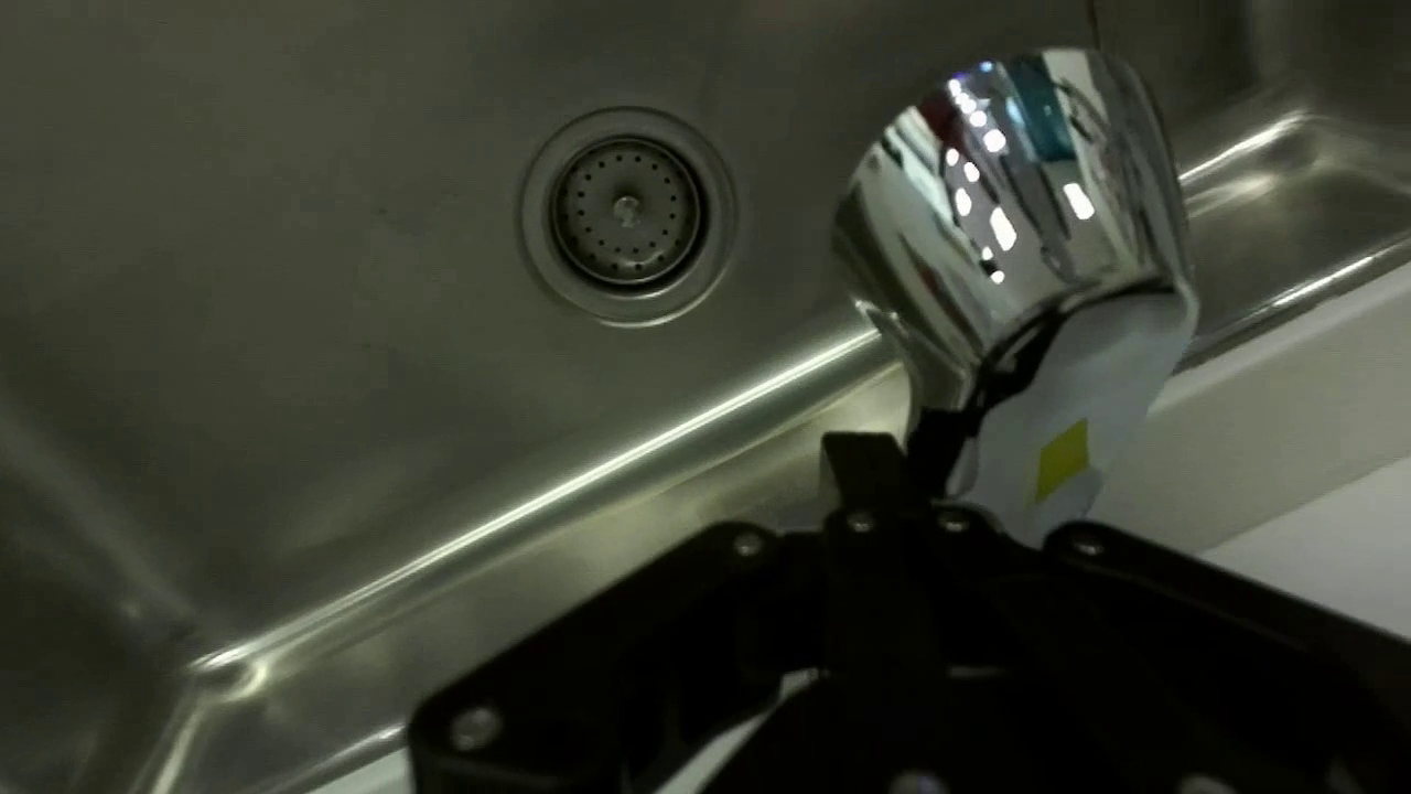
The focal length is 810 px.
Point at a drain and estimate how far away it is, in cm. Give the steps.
Position in the image: (624, 216)
Endpoints: (602, 282), (651, 143)
Span in pixels = sqrt((651 - 602)^2 + (282 - 143)^2) = 147 px
Real span: about 7.7 cm
Distance = focal length * real span / span in pixels = 810 * 7.7 / 147 = 42.4 cm
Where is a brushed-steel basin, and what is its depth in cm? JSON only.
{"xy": [349, 453], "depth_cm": 46.1}
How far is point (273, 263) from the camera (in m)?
0.41
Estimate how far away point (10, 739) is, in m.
0.37
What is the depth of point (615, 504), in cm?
46.7
